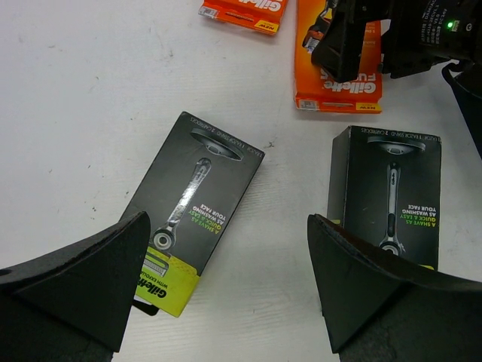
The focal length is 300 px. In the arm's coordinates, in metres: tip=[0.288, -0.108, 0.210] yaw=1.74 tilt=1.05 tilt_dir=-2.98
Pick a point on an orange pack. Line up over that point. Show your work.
Orange pack: pixel (260, 15)
Spot straight below the gripper: (234, 227)
Offset right in the image ≈ 0.028 m
Offset up in the image ≈ 0.252 m
Image right, in the arm's axes = (cos(yaw), sin(yaw)) = (cos(1.74), sin(1.74)) = (-0.168, 0.986)
Image up, in the arm's axes = (-sin(yaw), cos(yaw)) = (-0.986, -0.168)
Move = offset right · image right + offset up · image up = 0.028 · (-0.168, 0.986) + 0.252 · (-0.986, -0.168) = (-0.253, -0.015) m
Goal = tip + move = (0.288, -0.108) + (-0.253, -0.015) = (0.035, -0.123) m
Length of the move = √((-0.253)² + (-0.015)²) = 0.253 m
Lined up before the move (within 0.02 m)? 0.253 ≥ 0.02, so no
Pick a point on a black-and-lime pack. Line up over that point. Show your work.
Black-and-lime pack: pixel (194, 184)
Spot straight below the gripper: (234, 227)
Offset right in the image ≈ -0.039 m
Offset up in the image ≈ 0.040 m
Image right, in the arm's axes = (cos(yaw), sin(yaw)) = (cos(1.74), sin(1.74)) = (-0.168, 0.986)
Image up, in the arm's axes = (-sin(yaw), cos(yaw)) = (-0.986, -0.168)
Move = offset right · image right + offset up · image up = -0.039 · (-0.168, 0.986) + 0.040 · (-0.986, -0.168) = (-0.033, -0.045) m
Goal = tip + move = (0.288, -0.108) + (-0.033, -0.045) = (0.255, -0.153) m
Length of the move = √((-0.033)² + (-0.045)²) = 0.056 m
Lined up before the move (within 0.02 m)? 0.056 ≥ 0.02, so no
